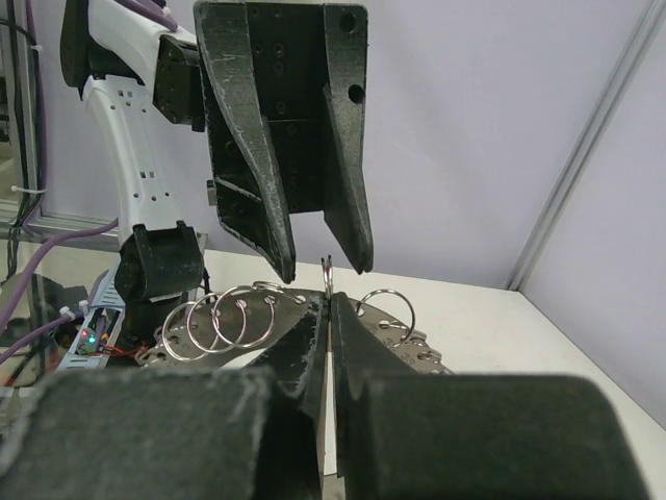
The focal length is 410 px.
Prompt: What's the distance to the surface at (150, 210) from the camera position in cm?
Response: 44.4 centimeters

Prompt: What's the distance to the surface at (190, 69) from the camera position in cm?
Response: 28.7 centimeters

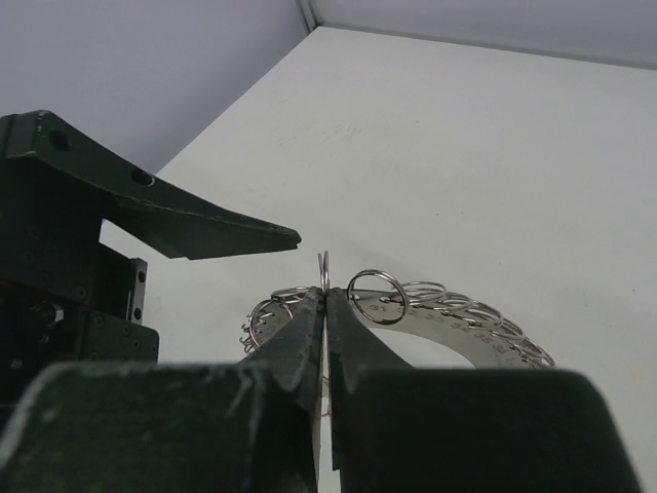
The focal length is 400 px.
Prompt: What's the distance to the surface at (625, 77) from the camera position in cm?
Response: 48.5 centimeters

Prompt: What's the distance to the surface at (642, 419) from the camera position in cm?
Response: 29.5 centimeters

